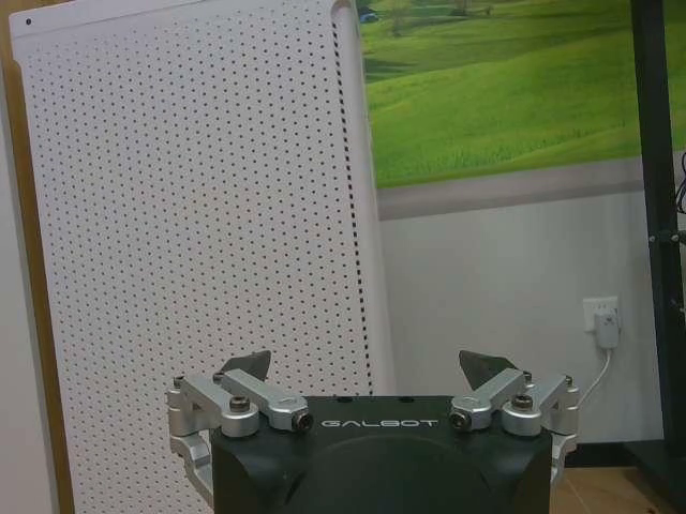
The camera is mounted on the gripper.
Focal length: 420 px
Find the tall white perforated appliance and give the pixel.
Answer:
[194, 214]
